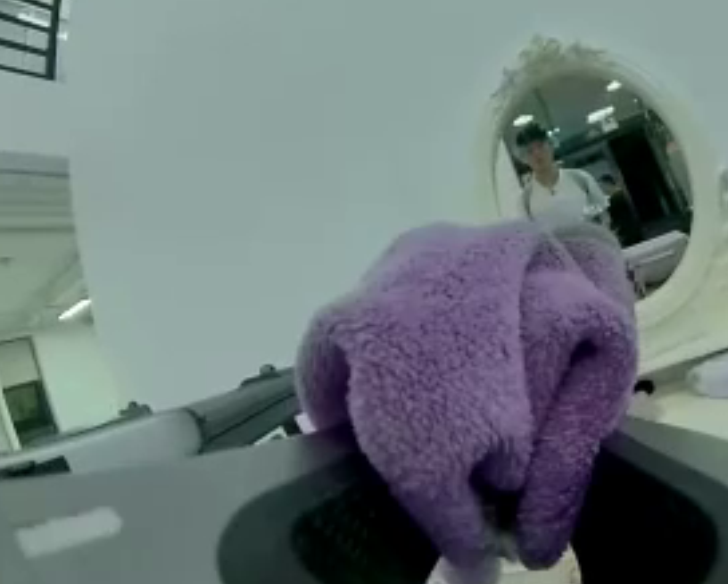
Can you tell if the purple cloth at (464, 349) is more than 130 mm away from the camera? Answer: No
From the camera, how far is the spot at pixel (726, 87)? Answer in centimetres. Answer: Roughly 56.2 cm from the viewpoint.
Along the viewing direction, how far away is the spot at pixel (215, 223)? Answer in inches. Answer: Somewhere near 52.8 in.
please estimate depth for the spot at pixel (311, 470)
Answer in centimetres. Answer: I'd say 7.9 cm.
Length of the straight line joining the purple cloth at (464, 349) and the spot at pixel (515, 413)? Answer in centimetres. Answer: roughly 1.5 cm
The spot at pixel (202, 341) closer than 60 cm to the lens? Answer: No
